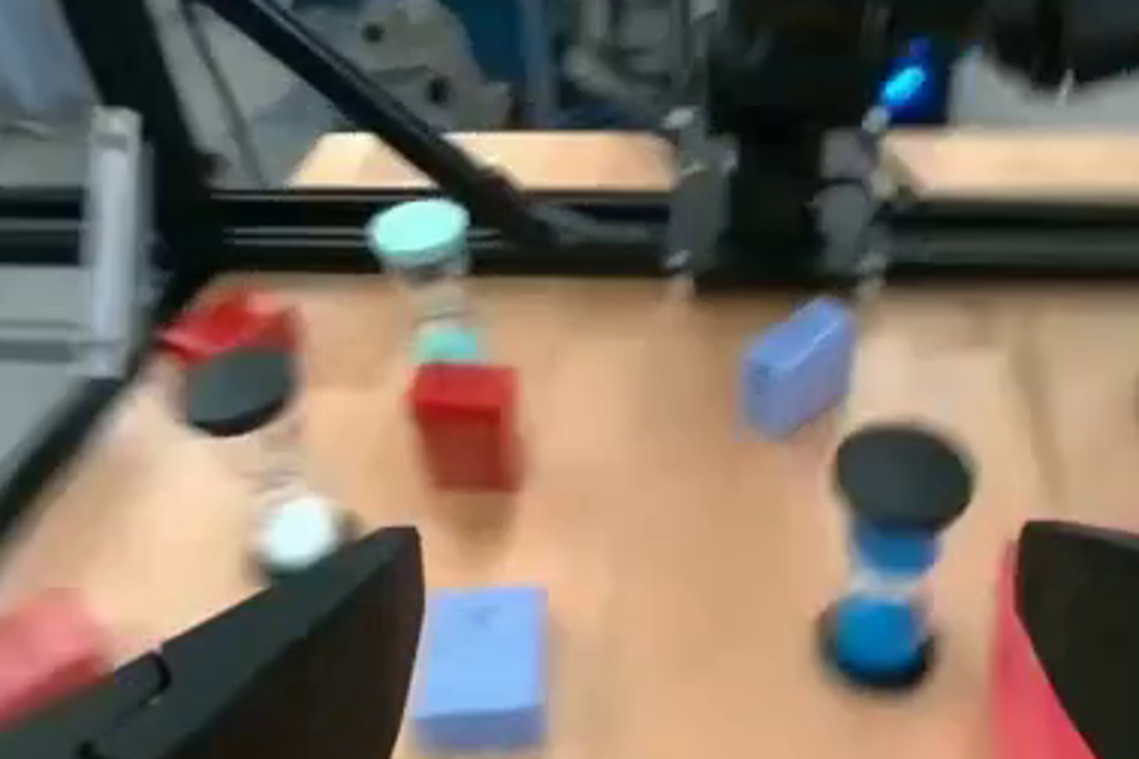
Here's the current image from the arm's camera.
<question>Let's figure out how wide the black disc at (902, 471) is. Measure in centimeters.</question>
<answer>4.4</answer>
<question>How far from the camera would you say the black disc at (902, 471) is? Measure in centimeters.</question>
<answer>32.1</answer>
